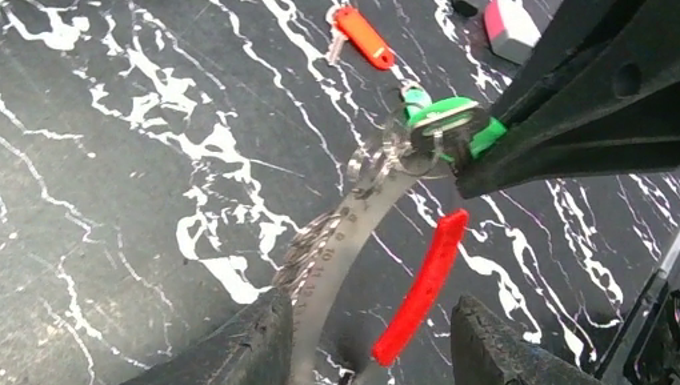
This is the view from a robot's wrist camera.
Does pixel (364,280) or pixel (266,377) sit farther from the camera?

pixel (364,280)

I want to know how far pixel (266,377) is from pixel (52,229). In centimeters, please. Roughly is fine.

around 15 cm

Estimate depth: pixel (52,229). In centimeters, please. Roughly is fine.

around 23 cm

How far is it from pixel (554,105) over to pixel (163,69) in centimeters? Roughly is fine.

around 20 cm

